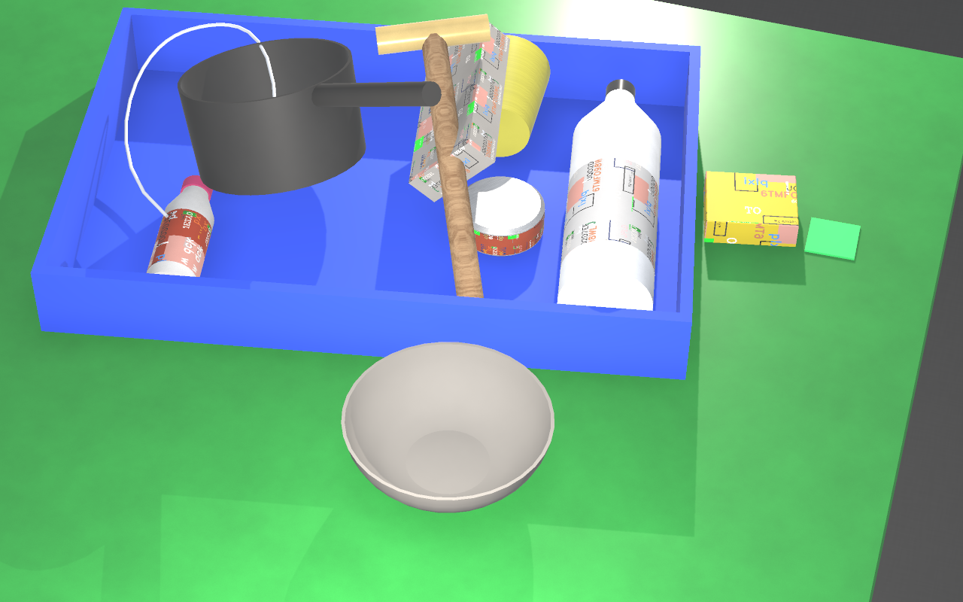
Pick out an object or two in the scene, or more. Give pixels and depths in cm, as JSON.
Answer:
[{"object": "box", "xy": [750, 208], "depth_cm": 210.1}, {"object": "bottle", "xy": [184, 232], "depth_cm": 203.3}]

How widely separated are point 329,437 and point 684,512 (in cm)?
32.2

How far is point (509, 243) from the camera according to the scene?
6.788ft

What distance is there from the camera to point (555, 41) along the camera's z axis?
2.209 meters

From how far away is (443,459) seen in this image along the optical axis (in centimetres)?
189.8

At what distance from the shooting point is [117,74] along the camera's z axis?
86.28 inches

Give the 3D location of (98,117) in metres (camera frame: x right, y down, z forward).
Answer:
(-0.377, -0.181, 2.125)

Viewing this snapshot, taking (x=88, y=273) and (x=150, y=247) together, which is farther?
(x=150, y=247)

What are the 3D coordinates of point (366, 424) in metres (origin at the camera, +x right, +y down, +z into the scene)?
(-0.101, 0.108, 1.894)

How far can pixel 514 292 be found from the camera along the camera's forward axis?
6.726 ft

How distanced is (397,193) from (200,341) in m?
0.272

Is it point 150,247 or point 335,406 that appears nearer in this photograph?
point 335,406

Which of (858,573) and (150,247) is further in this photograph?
(150,247)

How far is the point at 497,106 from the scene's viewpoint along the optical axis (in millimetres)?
2094

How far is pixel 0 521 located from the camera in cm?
184.7

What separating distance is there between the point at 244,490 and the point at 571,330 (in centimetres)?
32.6

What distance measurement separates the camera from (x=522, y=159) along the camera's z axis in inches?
86.11

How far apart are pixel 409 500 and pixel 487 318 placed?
0.216m
